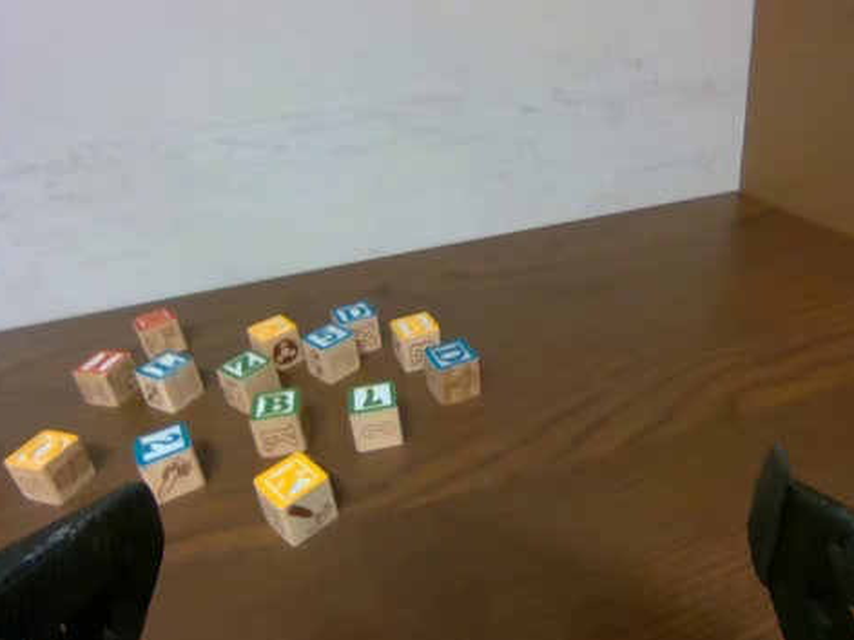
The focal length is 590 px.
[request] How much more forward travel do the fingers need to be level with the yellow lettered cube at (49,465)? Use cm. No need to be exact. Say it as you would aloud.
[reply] Twenty centimetres
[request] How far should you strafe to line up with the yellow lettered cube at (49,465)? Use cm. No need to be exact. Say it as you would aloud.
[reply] Left: twenty-three centimetres
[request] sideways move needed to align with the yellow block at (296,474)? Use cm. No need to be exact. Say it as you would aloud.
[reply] Left: eight centimetres
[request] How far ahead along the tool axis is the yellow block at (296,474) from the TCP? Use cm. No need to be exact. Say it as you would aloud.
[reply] Eighteen centimetres
